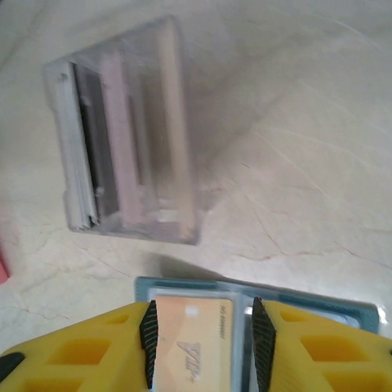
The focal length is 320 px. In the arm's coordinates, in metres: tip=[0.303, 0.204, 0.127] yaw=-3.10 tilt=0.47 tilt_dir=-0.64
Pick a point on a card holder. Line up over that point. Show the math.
Card holder: at (309, 298)
Spot straight below the gripper: (272, 222)
Gap right in the image: about 0.024 m
Gap up in the image: about -0.047 m
Image right, in the arm's axes = (cos(yaw), sin(yaw)) = (cos(-3.10), sin(-3.10)) = (-0.999, -0.042)
Image up, in the arm's axes = (-sin(yaw), cos(yaw)) = (0.042, -0.999)
Move = gap right * image right + gap up * image up = 0.024 * (-0.999, -0.042) + (-0.047) * (0.042, -0.999) = (-0.026, 0.046) m
Goal = tip + move = (0.303, 0.204) + (-0.026, 0.046) = (0.277, 0.250) m
Distance to move = sqrt((-0.026)^2 + 0.046^2) = 0.053 m
Lined up before moving (within 0.02 m)? 0.053 >= 0.02, so no
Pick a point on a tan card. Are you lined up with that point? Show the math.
Tan card: at (191, 335)
Spot straight below the gripper: (272, 222)
Gap right in the image: about -0.048 m
Gap up in the image: about -0.077 m
Image right, in the arm's axes = (cos(yaw), sin(yaw)) = (cos(-3.10), sin(-3.10)) = (-0.999, -0.042)
Image up, in the arm's axes = (-sin(yaw), cos(yaw)) = (0.042, -0.999)
Move = gap right * image right + gap up * image up = -0.048 * (-0.999, -0.042) + (-0.077) * (0.042, -0.999) = (0.045, 0.079) m
Goal = tip + move = (0.303, 0.204) + (0.045, 0.079) = (0.348, 0.283) m
Distance to move = sqrt(0.045^2 + 0.079^2) = 0.091 m
Lined up (within 0.02 m)? 0.091 >= 0.02, so no
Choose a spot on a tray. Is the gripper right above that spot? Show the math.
Tray: at (125, 130)
Spot straight below the gripper: (272, 222)
Gap right in the image: about -0.063 m
Gap up in the image: about 0.058 m
Image right, in the arm's axes = (cos(yaw), sin(yaw)) = (cos(-3.10), sin(-3.10)) = (-0.999, -0.042)
Image up, in the arm's axes = (-sin(yaw), cos(yaw)) = (0.042, -0.999)
Move = gap right * image right + gap up * image up = -0.063 * (-0.999, -0.042) + 0.058 * (0.042, -0.999) = (0.065, -0.055) m
Goal = tip + move = (0.303, 0.204) + (0.065, -0.055) = (0.368, 0.149) m
Distance to move = sqrt(0.065^2 + (-0.055)^2) = 0.085 m
Lined up (within 0.02 m)? 0.085 >= 0.02, so no
